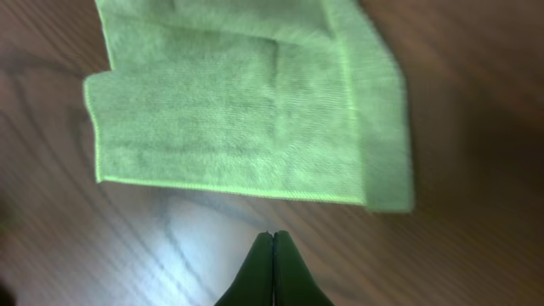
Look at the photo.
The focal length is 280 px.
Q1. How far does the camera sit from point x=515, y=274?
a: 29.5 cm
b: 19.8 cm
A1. b

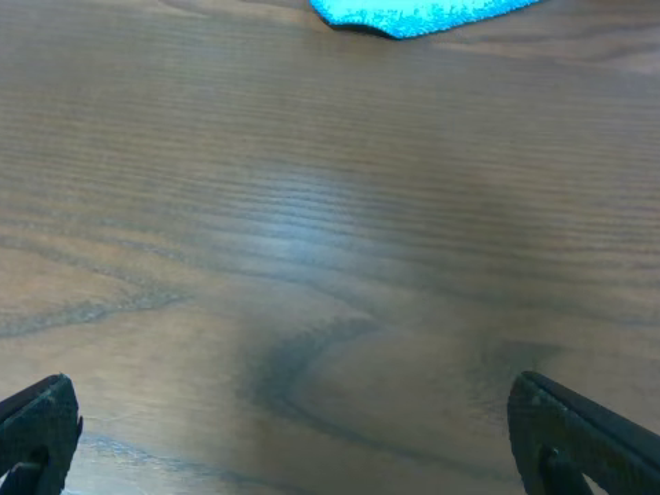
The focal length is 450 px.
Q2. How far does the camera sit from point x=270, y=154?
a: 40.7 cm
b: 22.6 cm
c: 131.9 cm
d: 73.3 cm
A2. b

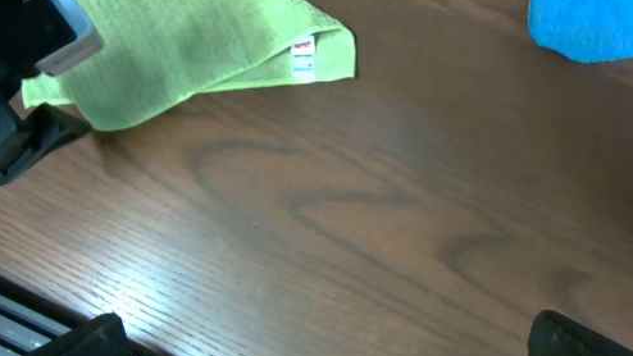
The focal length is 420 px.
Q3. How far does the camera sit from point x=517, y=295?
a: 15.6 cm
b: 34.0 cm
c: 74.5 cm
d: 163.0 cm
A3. b

